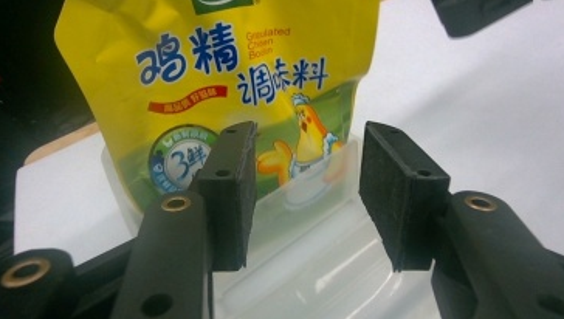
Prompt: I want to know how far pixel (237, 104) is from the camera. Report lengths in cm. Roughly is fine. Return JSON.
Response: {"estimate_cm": 17}

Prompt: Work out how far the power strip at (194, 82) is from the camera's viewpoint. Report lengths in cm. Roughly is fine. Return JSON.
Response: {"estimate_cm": null}

